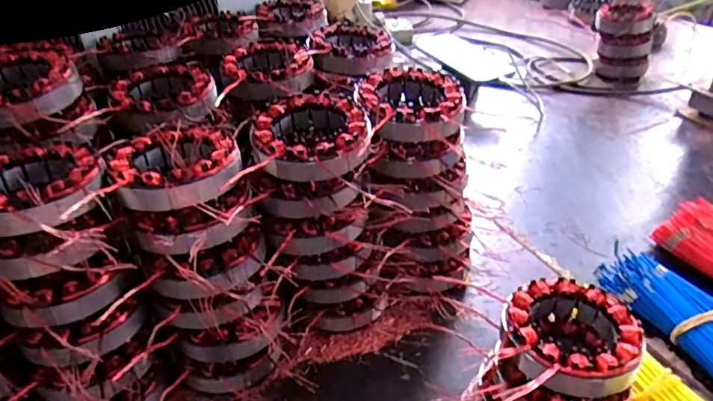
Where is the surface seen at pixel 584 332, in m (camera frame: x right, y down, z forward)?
(0.166, 0.096, 0.389)

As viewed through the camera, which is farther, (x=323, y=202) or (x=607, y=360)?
(x=323, y=202)

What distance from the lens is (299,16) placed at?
0.640m

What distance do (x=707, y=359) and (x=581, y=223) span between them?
202mm

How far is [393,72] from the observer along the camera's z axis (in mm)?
455

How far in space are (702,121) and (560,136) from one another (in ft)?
0.758

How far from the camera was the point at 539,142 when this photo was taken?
0.745 metres

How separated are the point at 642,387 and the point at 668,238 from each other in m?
0.195

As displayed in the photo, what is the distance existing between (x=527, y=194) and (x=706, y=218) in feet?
0.591

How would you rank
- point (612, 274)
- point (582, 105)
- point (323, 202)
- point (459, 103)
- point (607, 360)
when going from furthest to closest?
1. point (582, 105)
2. point (612, 274)
3. point (459, 103)
4. point (323, 202)
5. point (607, 360)

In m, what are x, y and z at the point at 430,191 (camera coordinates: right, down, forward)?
(0.061, -0.008, 0.436)

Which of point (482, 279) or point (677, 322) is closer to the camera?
point (677, 322)

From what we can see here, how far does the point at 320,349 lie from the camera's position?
457 millimetres

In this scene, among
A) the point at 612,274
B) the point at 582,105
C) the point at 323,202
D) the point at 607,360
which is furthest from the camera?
the point at 582,105

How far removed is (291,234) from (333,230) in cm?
3.2

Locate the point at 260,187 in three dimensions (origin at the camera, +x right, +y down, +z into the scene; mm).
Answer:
(-70, -10, 390)

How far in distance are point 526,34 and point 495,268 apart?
0.780 meters

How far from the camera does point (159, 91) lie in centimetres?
48.6

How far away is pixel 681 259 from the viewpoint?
1.751 feet

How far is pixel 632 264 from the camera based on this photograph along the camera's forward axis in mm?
487

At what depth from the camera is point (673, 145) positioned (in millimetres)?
778

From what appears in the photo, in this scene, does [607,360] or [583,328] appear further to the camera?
[583,328]

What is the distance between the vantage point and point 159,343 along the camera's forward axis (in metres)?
0.394
